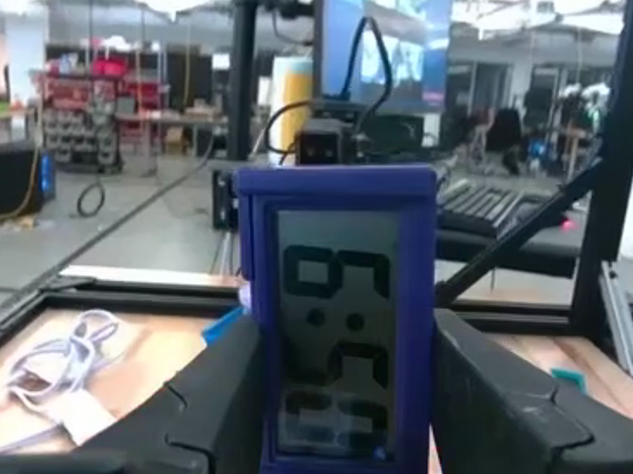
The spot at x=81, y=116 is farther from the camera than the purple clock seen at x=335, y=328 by 5.20 m.
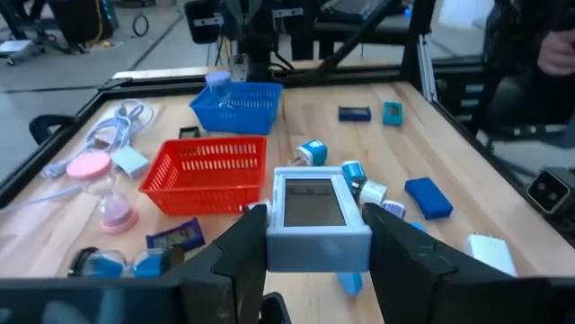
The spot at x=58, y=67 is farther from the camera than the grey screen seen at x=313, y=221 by 3.15 m.
